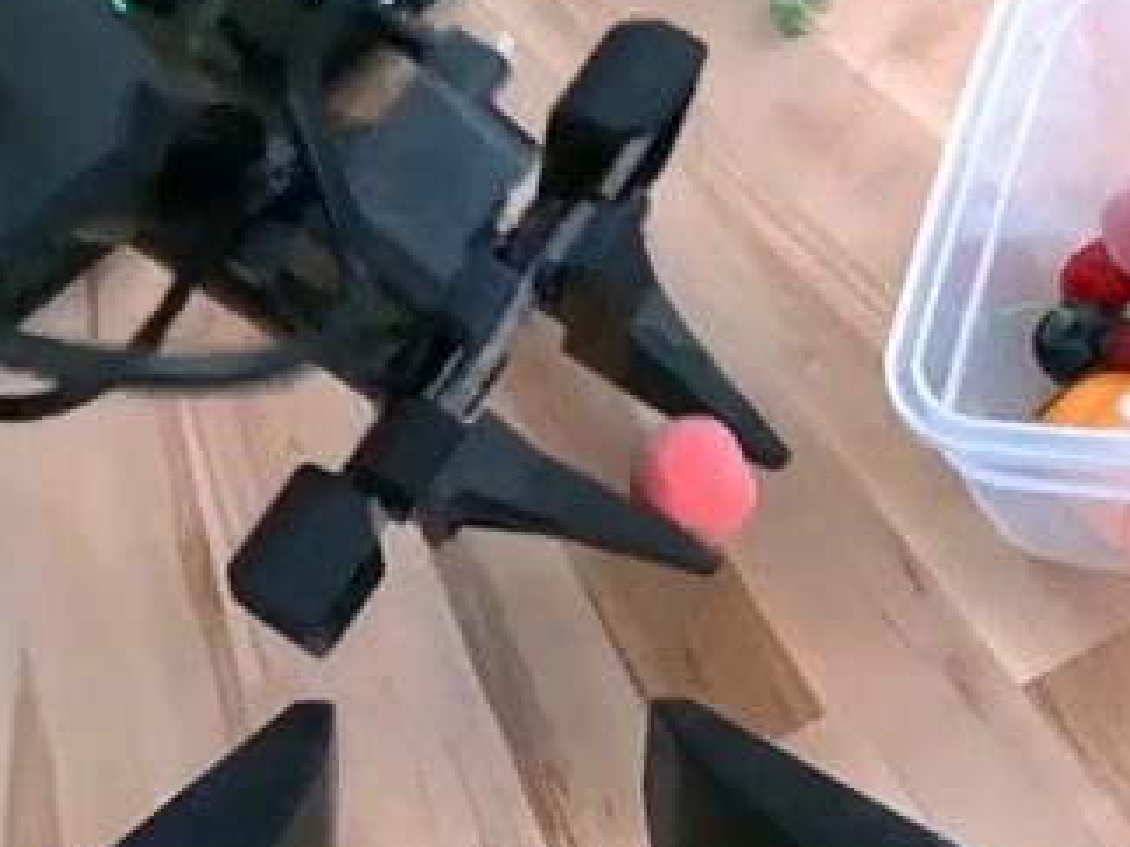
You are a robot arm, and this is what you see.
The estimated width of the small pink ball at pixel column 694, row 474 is 3.1 cm.
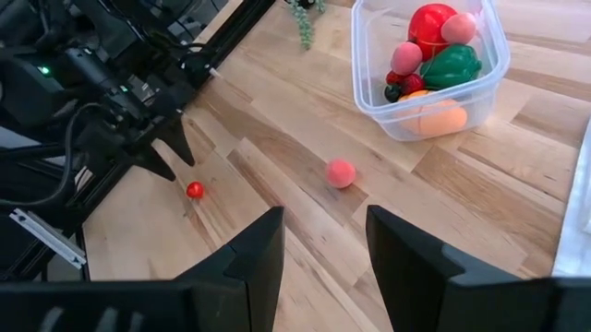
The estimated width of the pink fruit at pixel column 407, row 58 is 3.0 cm.
